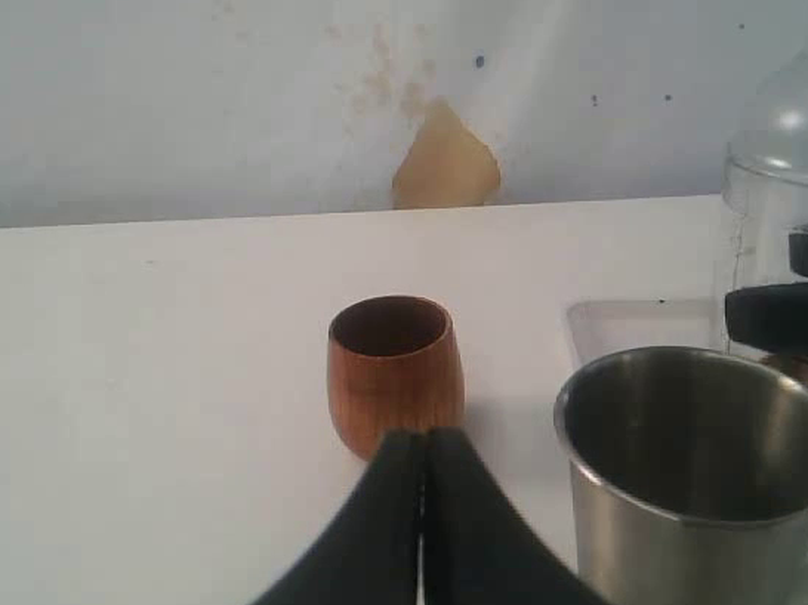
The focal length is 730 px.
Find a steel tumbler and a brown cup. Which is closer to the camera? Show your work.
Steel tumbler: pixel (700, 546), depth ≈ 22.9 cm
Brown cup: pixel (392, 383), depth ≈ 35.7 cm
Depths: 22.9 < 35.7
Answer: steel tumbler
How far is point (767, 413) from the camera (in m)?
0.28
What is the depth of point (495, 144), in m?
0.71
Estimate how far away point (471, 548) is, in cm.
8.0
